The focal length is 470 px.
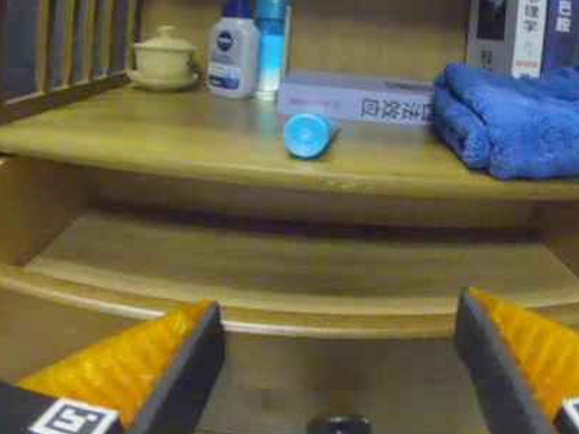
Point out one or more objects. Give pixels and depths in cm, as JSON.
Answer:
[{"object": "lidded cup", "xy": [165, 56], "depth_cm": 52.1}, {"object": "small blue cylinder", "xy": [309, 134], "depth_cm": 32.3}, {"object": "wooden cabinet", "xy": [331, 18], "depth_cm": 58.1}, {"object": "flat box", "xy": [351, 95], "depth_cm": 46.7}, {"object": "folded blue towel", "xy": [555, 124], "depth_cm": 28.5}]

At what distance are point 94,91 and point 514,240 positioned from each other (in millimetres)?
506

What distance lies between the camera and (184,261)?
1.326ft

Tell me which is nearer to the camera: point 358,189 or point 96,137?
point 358,189

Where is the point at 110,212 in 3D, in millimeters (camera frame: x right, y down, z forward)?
(-187, 2, 472)

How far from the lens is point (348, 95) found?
46.7 centimetres

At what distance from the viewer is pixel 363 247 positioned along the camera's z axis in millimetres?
448

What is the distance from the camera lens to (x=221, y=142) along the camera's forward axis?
0.368 meters

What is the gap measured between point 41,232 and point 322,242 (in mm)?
262

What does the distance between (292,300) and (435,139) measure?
20.9 centimetres

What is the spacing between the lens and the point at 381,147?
1.237 feet

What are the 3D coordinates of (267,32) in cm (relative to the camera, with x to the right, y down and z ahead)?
(-3.0, -25.1, 52.5)

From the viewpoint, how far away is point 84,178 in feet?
1.501

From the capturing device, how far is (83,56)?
473 millimetres

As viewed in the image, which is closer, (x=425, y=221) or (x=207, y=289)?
(x=207, y=289)

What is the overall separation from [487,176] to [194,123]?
256mm

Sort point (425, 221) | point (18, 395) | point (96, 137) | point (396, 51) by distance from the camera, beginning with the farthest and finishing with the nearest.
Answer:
1. point (396, 51)
2. point (425, 221)
3. point (96, 137)
4. point (18, 395)

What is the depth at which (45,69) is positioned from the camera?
384 millimetres
